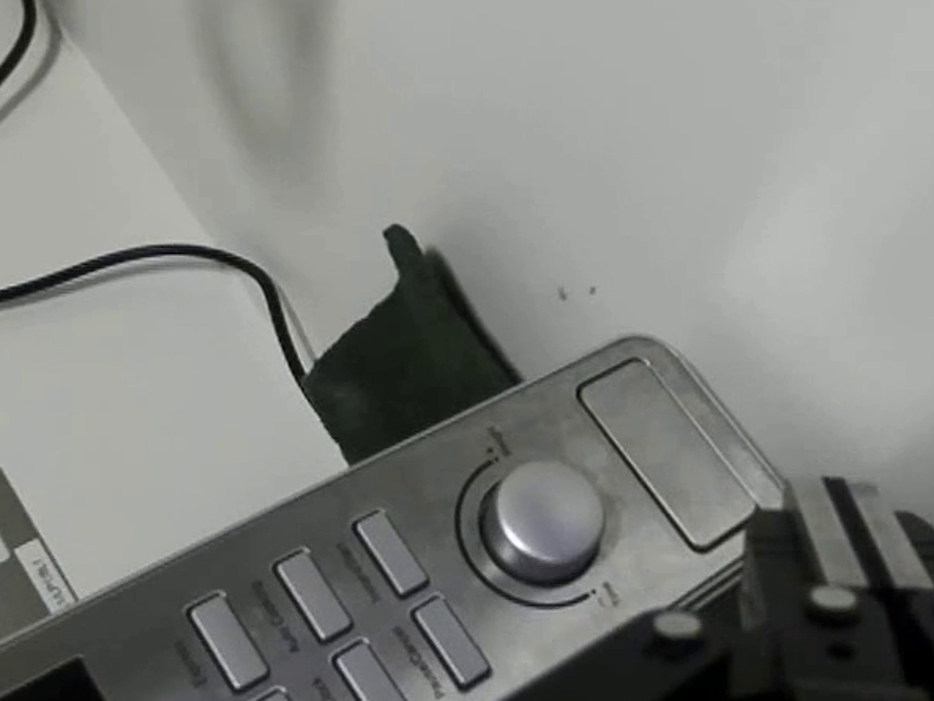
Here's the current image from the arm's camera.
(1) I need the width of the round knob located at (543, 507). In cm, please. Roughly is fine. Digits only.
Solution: 3
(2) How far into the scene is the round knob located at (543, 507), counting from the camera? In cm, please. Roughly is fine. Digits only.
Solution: 28
